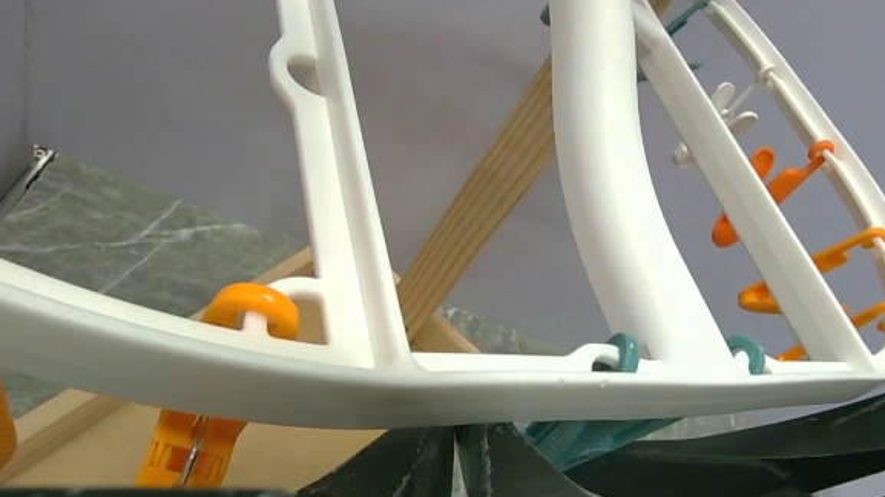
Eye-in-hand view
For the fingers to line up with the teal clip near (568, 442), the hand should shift 1 inch to the right.
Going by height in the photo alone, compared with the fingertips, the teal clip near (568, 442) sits lower.
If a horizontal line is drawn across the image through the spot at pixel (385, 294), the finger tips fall below it.
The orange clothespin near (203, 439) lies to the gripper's left.
